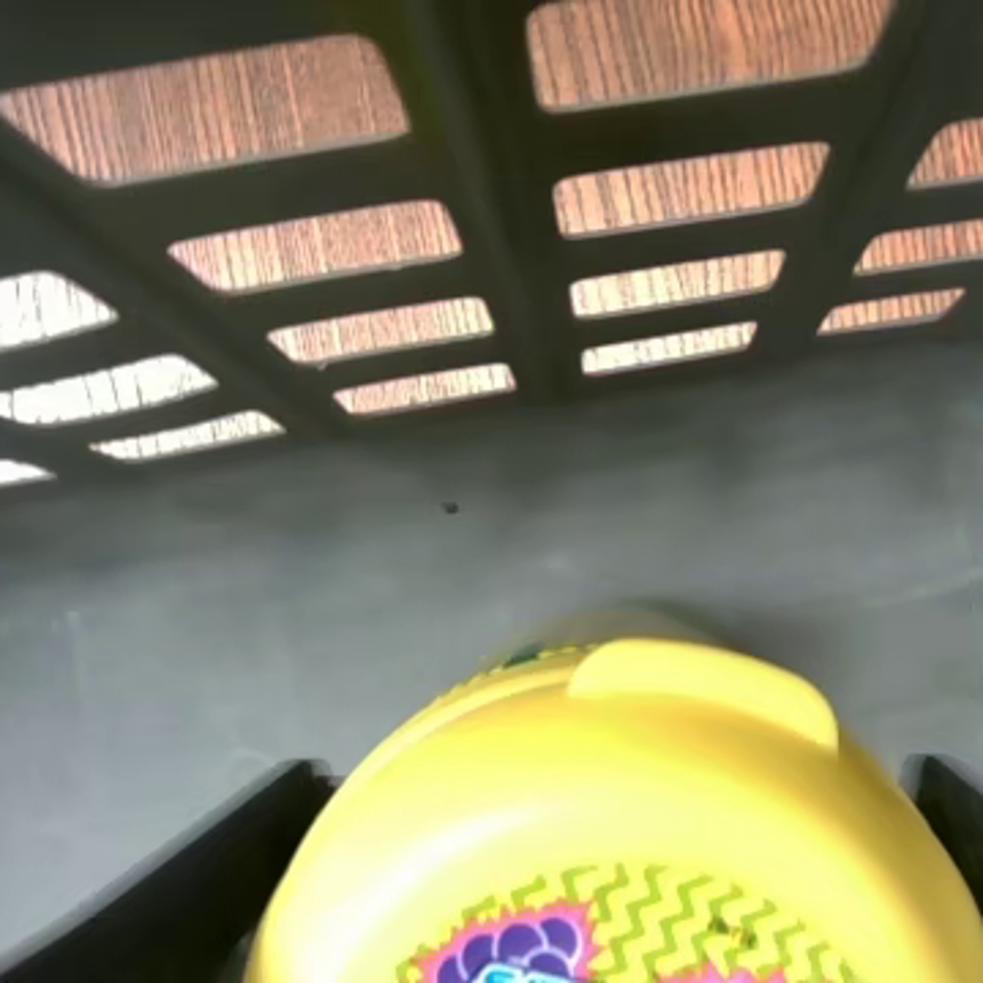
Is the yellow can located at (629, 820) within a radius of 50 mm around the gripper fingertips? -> yes
